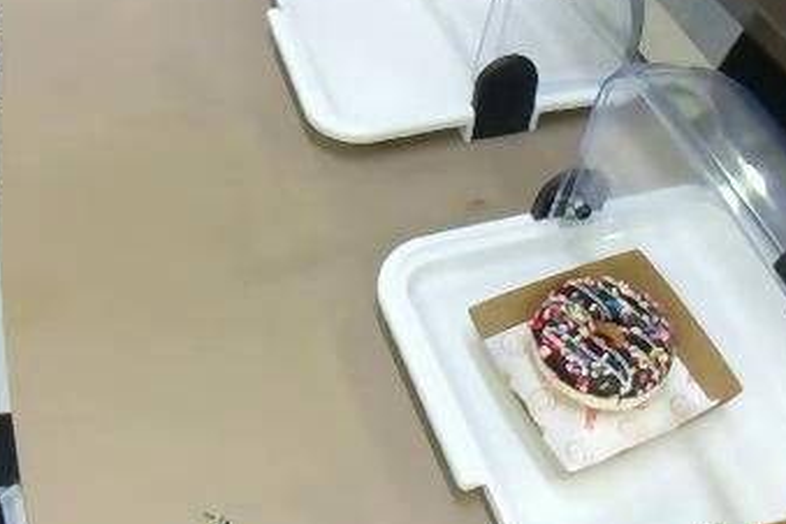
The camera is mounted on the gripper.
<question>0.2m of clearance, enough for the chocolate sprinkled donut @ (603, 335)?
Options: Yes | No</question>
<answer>Yes</answer>
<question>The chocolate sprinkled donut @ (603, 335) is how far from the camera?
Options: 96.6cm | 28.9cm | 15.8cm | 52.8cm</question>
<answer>52.8cm</answer>
